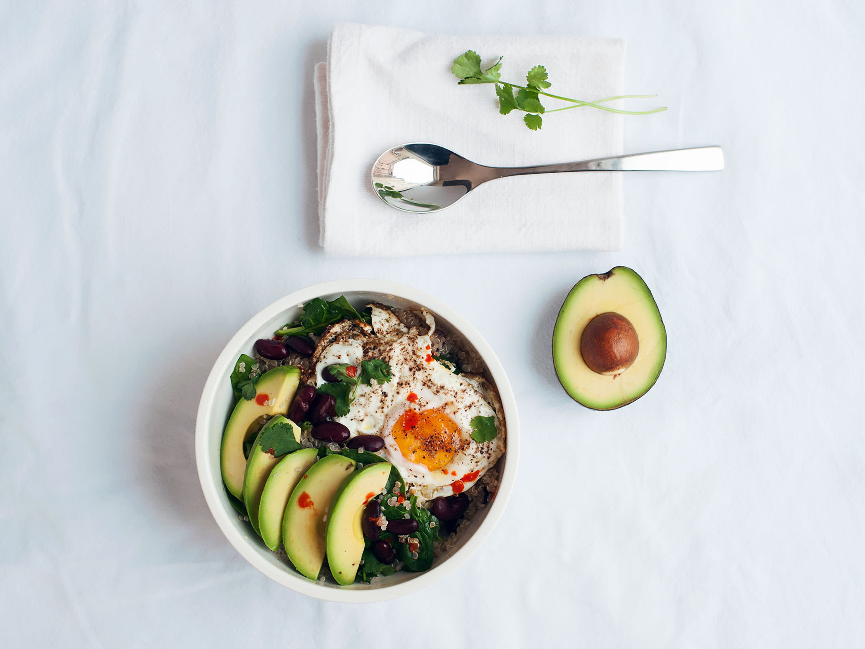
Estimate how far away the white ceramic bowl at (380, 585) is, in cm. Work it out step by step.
Edges: (195, 439), (519, 439)
Real size ~ 16.9 cm
Size in the image = 519 - 195 = 324 px
Focal length ~ 980 px
Depth = focal length * real size / size in the image = 980 * 16.9 / 324 = 51.1 cm
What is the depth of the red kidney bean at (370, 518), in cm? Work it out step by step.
Edges: (372, 498), (372, 541)
Real size ~ 2.3 cm
Size in the image = 541 - 498 = 43 px
Depth = focal length * real size / size in the image = 980 * 2.3 / 43 = 52.4 cm
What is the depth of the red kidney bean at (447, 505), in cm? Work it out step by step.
Edges: (430, 510), (469, 503)
Real size ~ 2.2 cm
Size in the image = sqrt((469 - 430)**2 + (510 - 503)**2) = 40 px
Depth = focal length * real size / size in the image = 980 * 2.2 / 40 = 53.9 cm
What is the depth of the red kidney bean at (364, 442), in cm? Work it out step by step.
Edges: (349, 440), (384, 445)
Real size ~ 1.9 cm
Size in the image = sqrt((384 - 349)**2 + (445 - 440)**2) = 35 px
Depth = focal length * real size / size in the image = 980 * 1.9 / 35 = 53.2 cm
